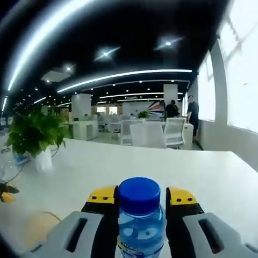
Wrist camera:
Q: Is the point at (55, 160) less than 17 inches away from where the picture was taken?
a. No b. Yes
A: a. No
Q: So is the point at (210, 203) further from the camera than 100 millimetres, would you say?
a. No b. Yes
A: b. Yes
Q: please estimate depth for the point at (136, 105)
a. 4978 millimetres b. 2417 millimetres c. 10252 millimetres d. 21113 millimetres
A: a. 4978 millimetres
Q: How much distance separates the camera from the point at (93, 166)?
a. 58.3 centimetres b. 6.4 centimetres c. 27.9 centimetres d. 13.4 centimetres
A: a. 58.3 centimetres
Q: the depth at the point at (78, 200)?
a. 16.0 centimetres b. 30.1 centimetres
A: b. 30.1 centimetres
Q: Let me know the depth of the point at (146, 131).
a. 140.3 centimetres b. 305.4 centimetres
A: a. 140.3 centimetres
